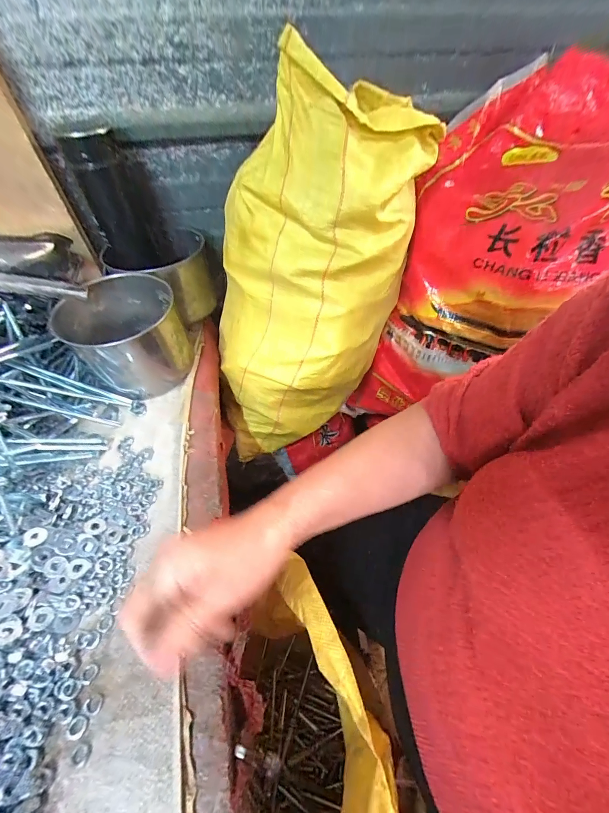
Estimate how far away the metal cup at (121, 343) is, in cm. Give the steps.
Edges: (53, 334), (188, 334)
Physical span: about 17.4 cm
Apparent span = 188 - 53 = 135 px
Focal length: about 350 px
Depth = focal length * physical span / apparent span = 350 * 17.4 / 135 = 45.1 cm
